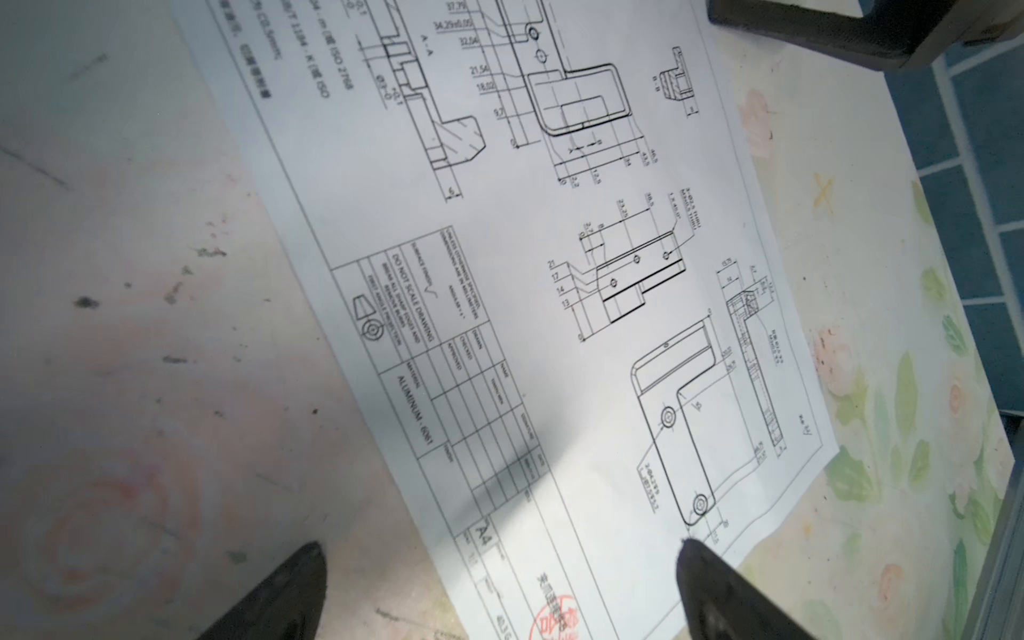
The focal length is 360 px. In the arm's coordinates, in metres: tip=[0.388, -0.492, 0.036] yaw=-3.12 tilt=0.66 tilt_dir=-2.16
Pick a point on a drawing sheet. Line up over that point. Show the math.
Drawing sheet: pixel (499, 158)
Where the gripper would land: (470, 523)
Error right in the picture ≈ 0.008 m
Error up in the picture ≈ 0.112 m
Picture right, in the arm's axes = (cos(yaw), sin(yaw)) = (cos(-3.12), sin(-3.12)) = (-1.000, -0.022)
Picture up, in the arm's axes = (-sin(yaw), cos(yaw)) = (0.022, -1.000)
Move = error right · picture right + error up · picture up = 0.008 · (-1.000, -0.022) + 0.112 · (0.022, -1.000) = (-0.006, -0.112) m
Goal = tip + move = (0.388, -0.492) + (-0.006, -0.112) = (0.382, -0.604) m
Distance to move = √((-0.006)² + (-0.112)²) = 0.112 m
Already lined up (within 0.02 m)? 0.112 ≥ 0.02, so no
